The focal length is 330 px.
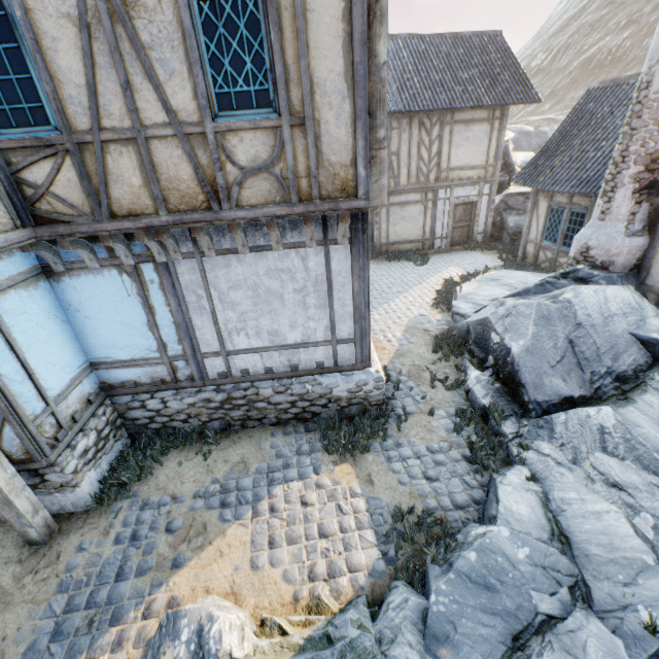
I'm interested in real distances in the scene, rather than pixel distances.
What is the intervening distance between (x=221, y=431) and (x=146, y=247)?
12.0 ft

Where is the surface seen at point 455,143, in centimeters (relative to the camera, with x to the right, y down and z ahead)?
(536, -790, 1400)

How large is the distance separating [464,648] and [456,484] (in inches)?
82.3

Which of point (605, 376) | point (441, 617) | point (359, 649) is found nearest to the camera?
point (359, 649)

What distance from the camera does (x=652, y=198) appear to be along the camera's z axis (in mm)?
7750

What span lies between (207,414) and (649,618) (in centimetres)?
636

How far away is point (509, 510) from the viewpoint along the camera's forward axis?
443 centimetres

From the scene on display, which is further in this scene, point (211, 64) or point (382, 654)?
point (211, 64)

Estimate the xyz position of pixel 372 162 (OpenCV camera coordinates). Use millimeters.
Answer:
(545, -2132, 4199)

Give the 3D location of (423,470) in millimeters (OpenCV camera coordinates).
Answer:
(1542, 2301, 5395)

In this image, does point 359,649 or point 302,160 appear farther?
point 302,160

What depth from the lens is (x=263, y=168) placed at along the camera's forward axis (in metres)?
4.06

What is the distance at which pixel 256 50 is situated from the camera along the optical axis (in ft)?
11.6

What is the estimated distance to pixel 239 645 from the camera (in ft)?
10.4

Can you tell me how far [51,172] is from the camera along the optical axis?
3.90m

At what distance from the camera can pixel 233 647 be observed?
10.2 feet

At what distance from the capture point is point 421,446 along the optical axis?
582 centimetres

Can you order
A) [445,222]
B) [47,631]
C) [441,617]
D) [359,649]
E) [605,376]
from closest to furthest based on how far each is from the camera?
[359,649], [441,617], [47,631], [605,376], [445,222]

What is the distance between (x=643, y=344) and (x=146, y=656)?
970 cm

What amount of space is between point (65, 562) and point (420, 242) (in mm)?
15641

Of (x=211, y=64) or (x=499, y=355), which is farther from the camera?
(x=499, y=355)

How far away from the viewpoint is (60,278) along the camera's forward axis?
5078mm

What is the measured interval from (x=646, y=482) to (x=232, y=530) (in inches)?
231
